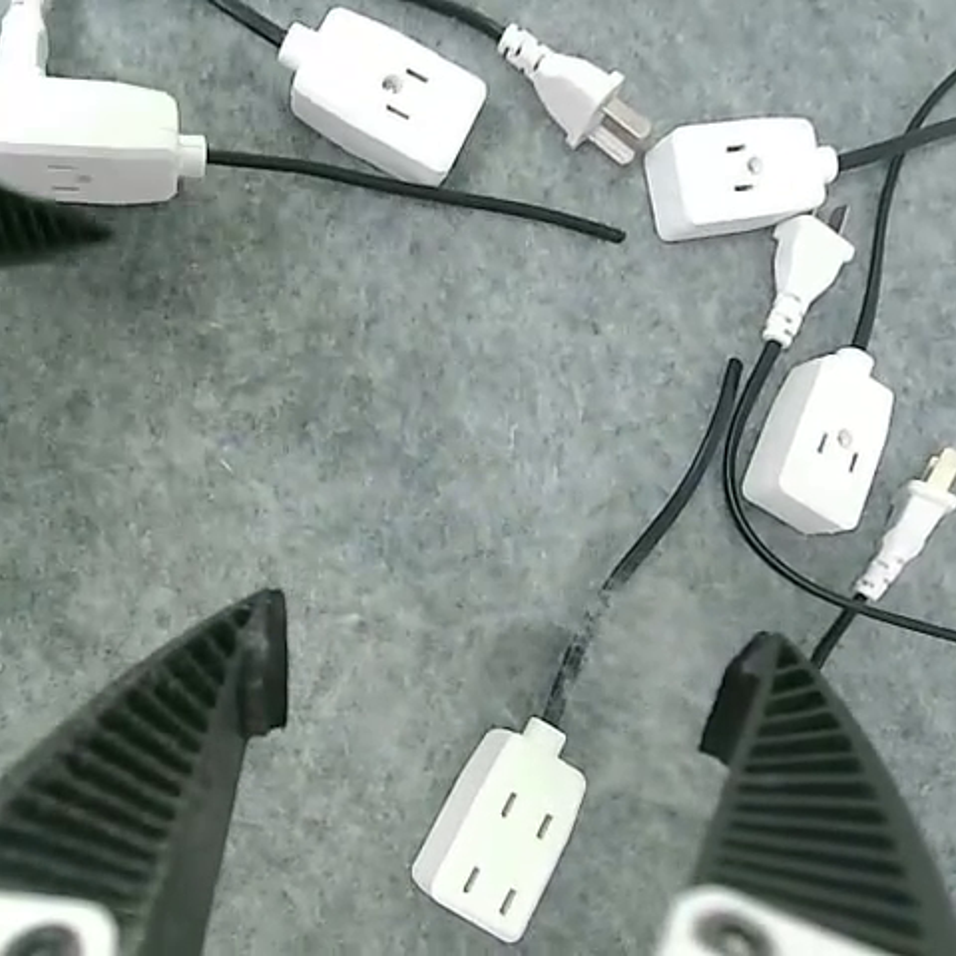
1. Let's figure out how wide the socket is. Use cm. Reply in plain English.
Around 3.4 cm, I'd say.
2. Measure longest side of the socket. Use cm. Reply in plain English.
Maybe 5.7 cm.
